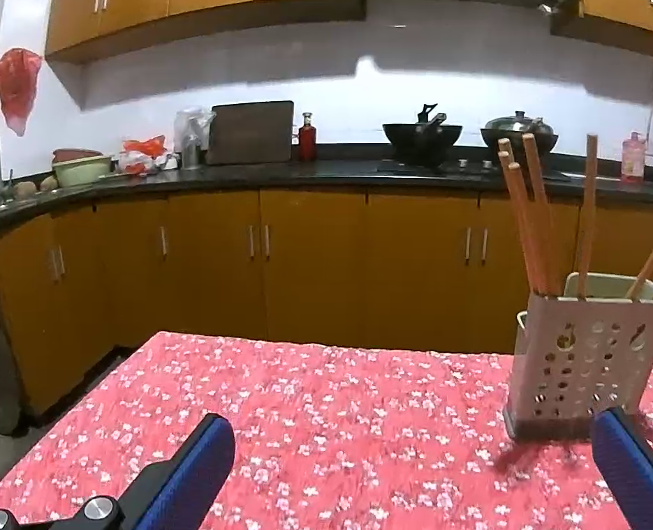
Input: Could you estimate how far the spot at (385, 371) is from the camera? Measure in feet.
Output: About 1.5 feet
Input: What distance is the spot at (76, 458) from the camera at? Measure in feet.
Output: About 1.1 feet
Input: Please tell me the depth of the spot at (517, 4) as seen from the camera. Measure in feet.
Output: About 5.3 feet
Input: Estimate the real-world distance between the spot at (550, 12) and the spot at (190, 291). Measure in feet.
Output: About 6.7 feet
